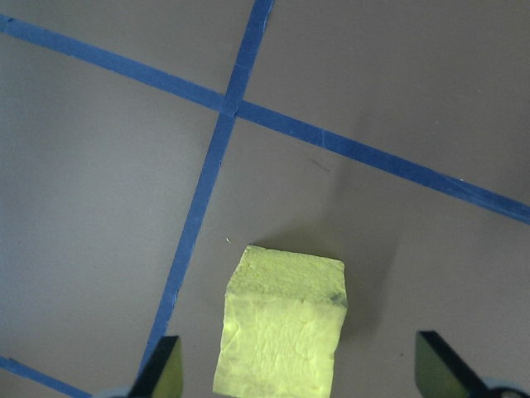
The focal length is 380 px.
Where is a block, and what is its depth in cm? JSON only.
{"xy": [282, 331], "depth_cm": 18.2}
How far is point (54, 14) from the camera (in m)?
0.22
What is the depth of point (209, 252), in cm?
24.1
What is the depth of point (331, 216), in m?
0.23
